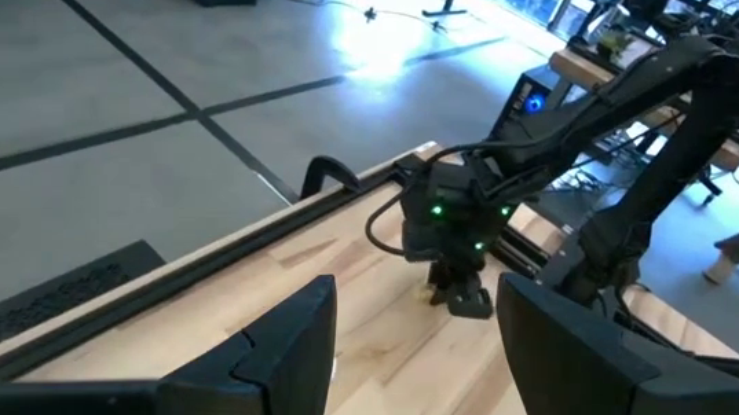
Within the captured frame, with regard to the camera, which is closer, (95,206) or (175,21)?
(95,206)

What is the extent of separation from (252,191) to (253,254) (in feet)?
4.420

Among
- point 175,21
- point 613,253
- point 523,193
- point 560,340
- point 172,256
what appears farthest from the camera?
point 175,21

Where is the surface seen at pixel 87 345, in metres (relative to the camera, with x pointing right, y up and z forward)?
(-0.291, -0.143, 0.457)

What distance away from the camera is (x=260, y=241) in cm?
61.7

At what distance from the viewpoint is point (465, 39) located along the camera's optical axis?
4.137 meters

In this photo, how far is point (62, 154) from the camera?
1.763 meters

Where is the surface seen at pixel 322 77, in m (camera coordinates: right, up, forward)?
(-0.296, 0.821, 2.842)

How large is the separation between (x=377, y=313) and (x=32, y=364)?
373mm

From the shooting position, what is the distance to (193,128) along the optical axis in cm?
211.0

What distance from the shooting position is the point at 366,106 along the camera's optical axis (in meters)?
2.724

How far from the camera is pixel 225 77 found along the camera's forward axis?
8.304 feet

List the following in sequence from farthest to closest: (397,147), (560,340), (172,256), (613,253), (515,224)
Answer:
(397,147) > (172,256) > (515,224) > (613,253) > (560,340)

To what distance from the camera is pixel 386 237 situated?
2.314 feet

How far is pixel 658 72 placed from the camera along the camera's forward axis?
0.426m

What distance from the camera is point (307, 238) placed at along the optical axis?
656mm

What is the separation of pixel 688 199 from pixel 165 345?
3.626 meters

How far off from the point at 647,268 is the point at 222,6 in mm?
3249

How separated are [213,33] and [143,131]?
118.5 centimetres

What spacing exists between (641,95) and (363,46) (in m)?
3.177

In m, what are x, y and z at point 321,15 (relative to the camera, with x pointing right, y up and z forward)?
(-0.386, 1.538, 3.604)

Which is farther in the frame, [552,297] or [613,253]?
[613,253]

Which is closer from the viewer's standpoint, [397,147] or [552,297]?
[552,297]
